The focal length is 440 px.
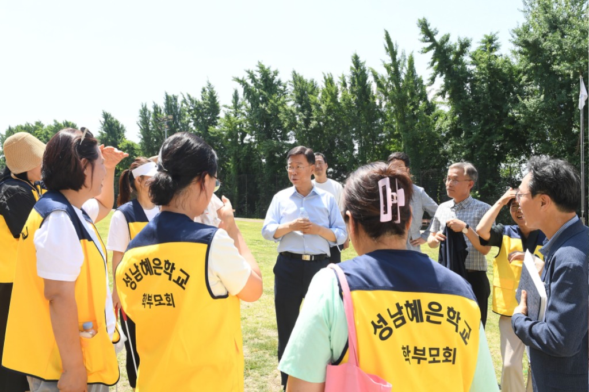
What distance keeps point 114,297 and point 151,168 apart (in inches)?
46.2

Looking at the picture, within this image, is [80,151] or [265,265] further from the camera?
[265,265]

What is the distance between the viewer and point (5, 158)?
10.8 ft

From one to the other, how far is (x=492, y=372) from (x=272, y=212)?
3676 millimetres

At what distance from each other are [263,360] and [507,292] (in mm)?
2807

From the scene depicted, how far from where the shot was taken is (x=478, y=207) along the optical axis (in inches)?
185

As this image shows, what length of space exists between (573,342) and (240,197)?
118 feet

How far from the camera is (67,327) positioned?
2033 mm

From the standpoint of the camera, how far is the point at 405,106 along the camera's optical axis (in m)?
29.0

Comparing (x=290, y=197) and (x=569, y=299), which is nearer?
(x=569, y=299)

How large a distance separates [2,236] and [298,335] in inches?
109

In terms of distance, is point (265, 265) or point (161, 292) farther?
point (265, 265)

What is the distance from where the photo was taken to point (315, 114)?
34969 mm

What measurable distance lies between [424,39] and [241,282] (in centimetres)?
2841

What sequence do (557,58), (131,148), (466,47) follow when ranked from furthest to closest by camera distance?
(131,148) > (466,47) > (557,58)

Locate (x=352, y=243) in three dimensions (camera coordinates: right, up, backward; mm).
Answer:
(242, -196, -1807)

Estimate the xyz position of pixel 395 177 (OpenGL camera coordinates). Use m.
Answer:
(0.39, 0.07, -1.69)

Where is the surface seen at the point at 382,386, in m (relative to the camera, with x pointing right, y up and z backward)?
(0.28, -0.61, -1.41)

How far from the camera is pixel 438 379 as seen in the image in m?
1.52

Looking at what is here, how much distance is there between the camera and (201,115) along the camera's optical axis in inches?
1869

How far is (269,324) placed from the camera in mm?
6500

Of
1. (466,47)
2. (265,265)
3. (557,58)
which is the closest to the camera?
(265,265)

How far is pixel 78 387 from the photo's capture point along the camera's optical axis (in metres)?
2.06
